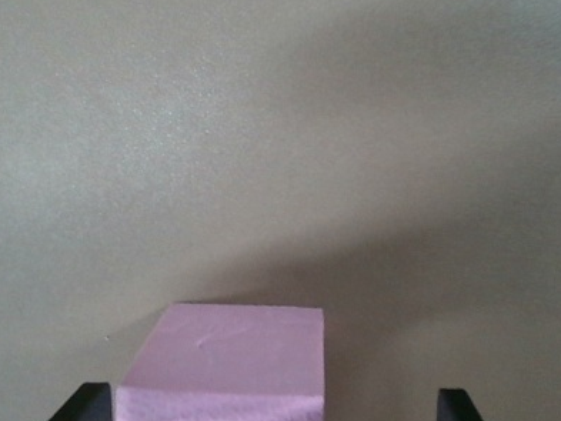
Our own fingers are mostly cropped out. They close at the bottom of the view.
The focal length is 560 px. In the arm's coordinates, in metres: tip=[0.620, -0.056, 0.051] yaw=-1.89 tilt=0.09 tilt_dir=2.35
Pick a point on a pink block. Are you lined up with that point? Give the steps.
Pink block: at (221, 394)
Spot straight below the gripper: (275, 416)
Offset right in the picture ≈ -0.014 m
Offset up in the picture ≈ 0.010 m
Picture right, in the arm's axes = (cos(yaw), sin(yaw)) = (cos(-1.89), sin(-1.89)) = (-0.314, -0.949)
Picture up, in the arm's axes = (-sin(yaw), cos(yaw)) = (0.949, -0.314)
Move = offset right × picture right + offset up × picture up = -0.014 × (-0.314, -0.949) + 0.010 × (0.949, -0.314) = (0.014, 0.010) m
Goal = tip + move = (0.620, -0.056) + (0.014, 0.010) = (0.634, -0.046) m
Length of the move = √(0.014² + 0.010²) = 0.017 m
Lined up (within 0.02 m)? 0.017 < 0.02, so yes
